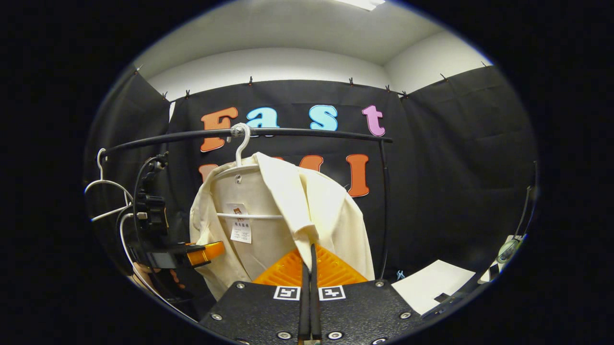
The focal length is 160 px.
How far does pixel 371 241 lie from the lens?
1.05 m

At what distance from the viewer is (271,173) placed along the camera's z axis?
21.7 centimetres

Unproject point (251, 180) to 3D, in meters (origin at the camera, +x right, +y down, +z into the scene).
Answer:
(-0.108, 0.010, 0.279)

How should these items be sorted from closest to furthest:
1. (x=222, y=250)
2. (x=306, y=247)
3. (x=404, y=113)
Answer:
1. (x=306, y=247)
2. (x=222, y=250)
3. (x=404, y=113)

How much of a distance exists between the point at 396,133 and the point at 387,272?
5.007 ft

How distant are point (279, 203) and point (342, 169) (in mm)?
904

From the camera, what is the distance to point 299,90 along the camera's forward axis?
3.364 ft

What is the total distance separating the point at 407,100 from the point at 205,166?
193.9 cm

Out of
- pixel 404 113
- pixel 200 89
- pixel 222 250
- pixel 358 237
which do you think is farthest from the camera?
pixel 404 113

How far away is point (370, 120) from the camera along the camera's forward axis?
1.08 metres

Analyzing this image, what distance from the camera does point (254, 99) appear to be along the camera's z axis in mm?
973

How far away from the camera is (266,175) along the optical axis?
0.694 ft

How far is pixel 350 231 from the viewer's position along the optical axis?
20.3 cm

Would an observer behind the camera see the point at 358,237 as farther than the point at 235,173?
No

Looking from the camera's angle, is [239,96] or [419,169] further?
[419,169]

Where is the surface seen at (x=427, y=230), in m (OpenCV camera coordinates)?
(1.106, 0.568, 1.001)

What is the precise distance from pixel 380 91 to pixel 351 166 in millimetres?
960

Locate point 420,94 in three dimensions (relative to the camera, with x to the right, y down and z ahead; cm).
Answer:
(110.2, -90.5, 97.3)

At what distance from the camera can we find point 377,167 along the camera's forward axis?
1.09 meters

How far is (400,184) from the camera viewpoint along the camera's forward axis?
43.33 inches

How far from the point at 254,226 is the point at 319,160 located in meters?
0.79

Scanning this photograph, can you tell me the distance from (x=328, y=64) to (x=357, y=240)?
6.017 feet

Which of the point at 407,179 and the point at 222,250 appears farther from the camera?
the point at 407,179
